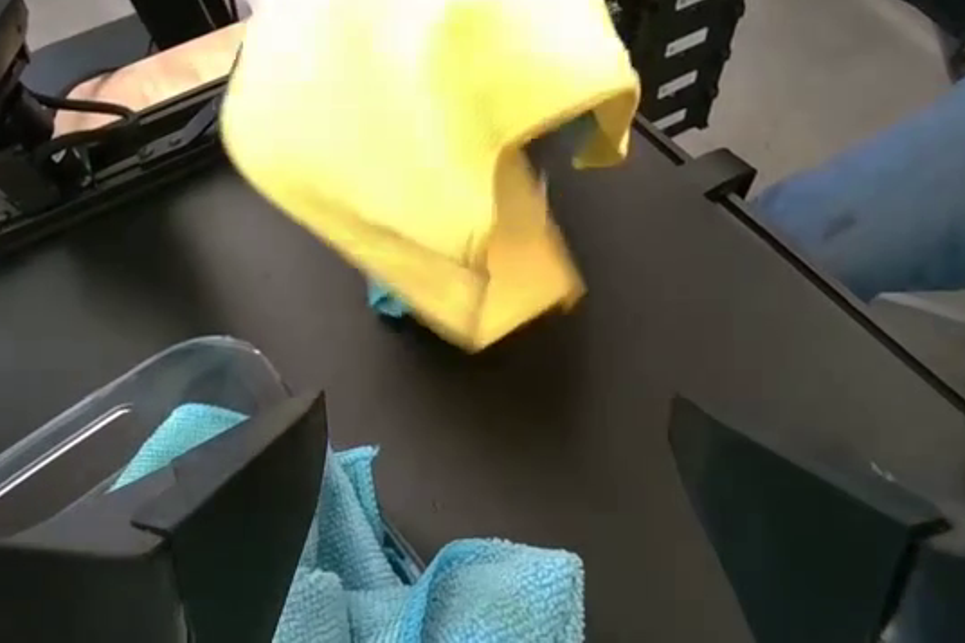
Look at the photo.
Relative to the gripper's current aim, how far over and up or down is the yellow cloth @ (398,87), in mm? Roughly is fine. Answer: Left 28 millimetres, up 64 millimetres
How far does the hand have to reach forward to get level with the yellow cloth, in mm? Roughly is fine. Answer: 121 millimetres
